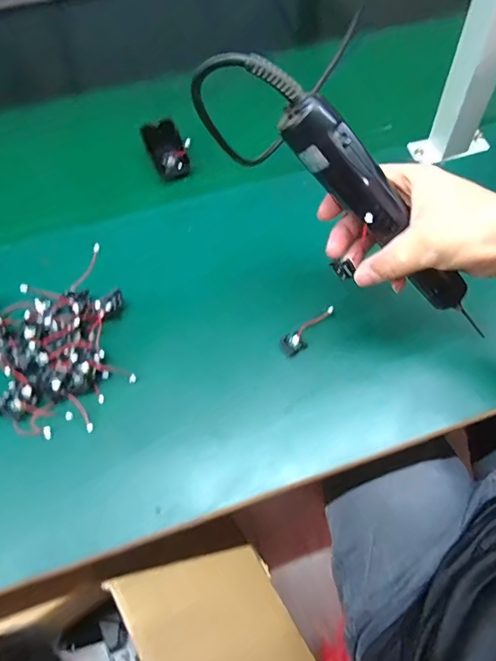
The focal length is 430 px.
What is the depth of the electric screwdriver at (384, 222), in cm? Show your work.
Edge pixels: (291, 103), (480, 334)
Actual span across the view ≈ 23.3 cm
Apparent span = sqrt((480 - 291)^2 + (334 - 103)^2) = 298 px
Depth = focal length * actual span / apparent span = 430 * 23.3 / 298 = 33.6 cm
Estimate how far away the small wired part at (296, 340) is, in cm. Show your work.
Edge pixels: (280, 345), (334, 310)
Actual span across the view ≈ 6.6 cm
Apparent span = sqrt((334 - 280)^2 + (345 - 310)^2) = 64 px
Depth = focal length * actual span / apparent span = 430 * 6.6 / 64 = 44.3 cm
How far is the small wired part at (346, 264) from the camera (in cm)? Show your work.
Edge pixels: (367, 212), (342, 280)
Actual span across the view ≈ 5.6 cm
Apparent span = sqrt((367 - 342)^2 + (280 - 212)^2) = 72 px
Depth = focal length * actual span / apparent span = 430 * 5.6 / 72 = 33.4 cm
